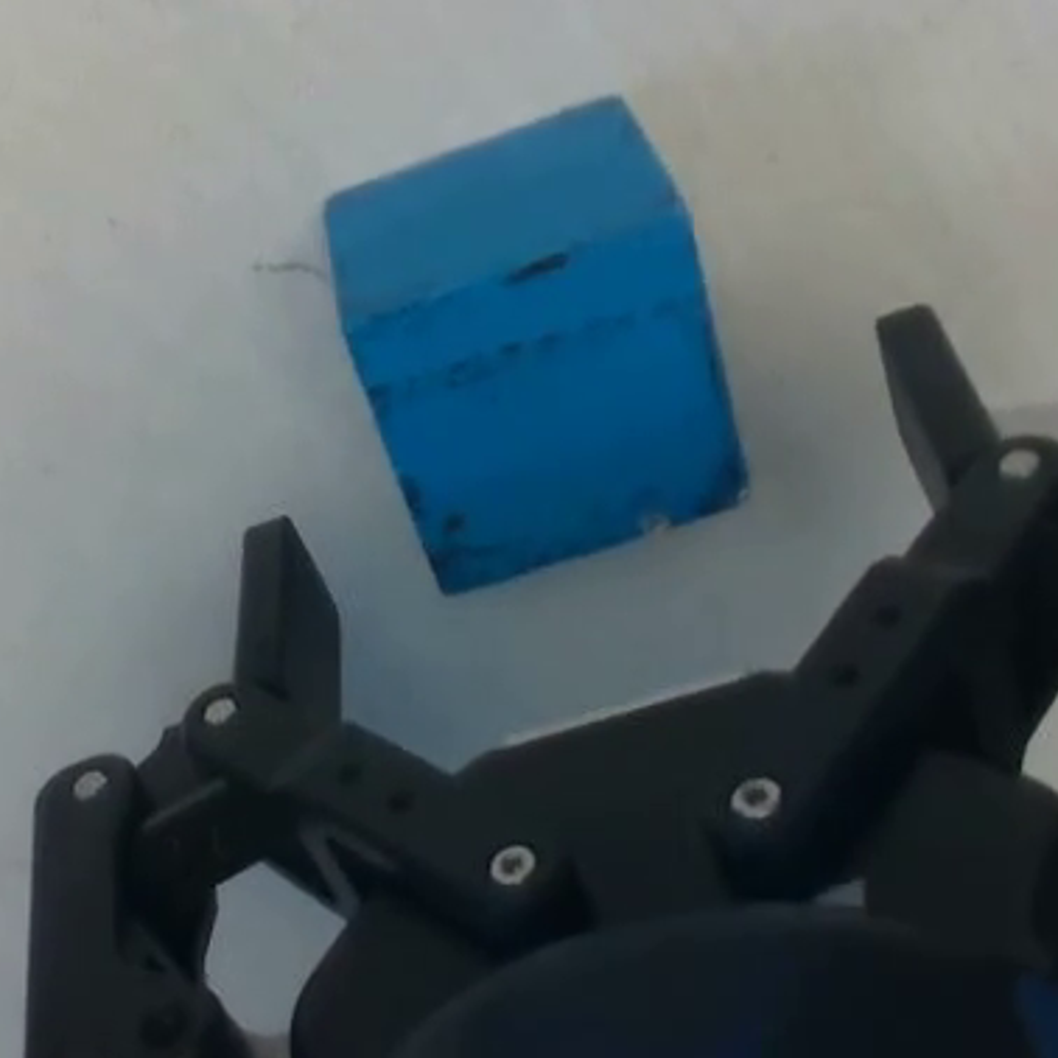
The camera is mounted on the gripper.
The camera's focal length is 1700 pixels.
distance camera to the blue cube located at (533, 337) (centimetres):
23.7
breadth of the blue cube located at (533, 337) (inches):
1.9
